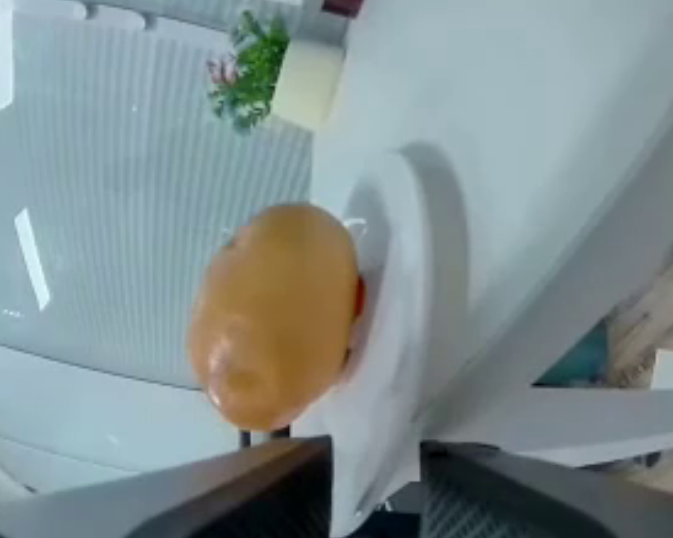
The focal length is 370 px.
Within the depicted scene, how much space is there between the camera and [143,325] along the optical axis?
3.222 ft

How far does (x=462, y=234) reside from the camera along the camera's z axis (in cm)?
10.5

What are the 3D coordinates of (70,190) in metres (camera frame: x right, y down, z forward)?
(-0.575, -0.164, 0.701)

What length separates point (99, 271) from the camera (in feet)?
2.781

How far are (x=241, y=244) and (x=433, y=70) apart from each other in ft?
0.365

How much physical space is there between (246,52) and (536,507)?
0.537 metres

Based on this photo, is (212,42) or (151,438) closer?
(212,42)

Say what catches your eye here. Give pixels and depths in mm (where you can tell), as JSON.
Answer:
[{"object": "plate", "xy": [408, 298]}, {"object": "bun", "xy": [276, 315], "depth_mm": 123}]

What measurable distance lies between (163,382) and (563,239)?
4.354 feet

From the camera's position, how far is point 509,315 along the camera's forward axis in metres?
0.080

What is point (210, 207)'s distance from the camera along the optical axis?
2.457 ft

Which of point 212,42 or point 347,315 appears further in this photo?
point 212,42

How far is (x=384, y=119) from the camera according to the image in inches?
8.21

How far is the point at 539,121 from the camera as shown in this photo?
78 mm

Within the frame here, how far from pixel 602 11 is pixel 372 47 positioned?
27.4 cm

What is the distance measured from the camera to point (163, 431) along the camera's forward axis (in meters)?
1.422

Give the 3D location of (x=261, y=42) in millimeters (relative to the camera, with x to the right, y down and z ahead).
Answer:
(-105, -301, 446)

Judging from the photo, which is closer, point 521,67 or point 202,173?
point 521,67
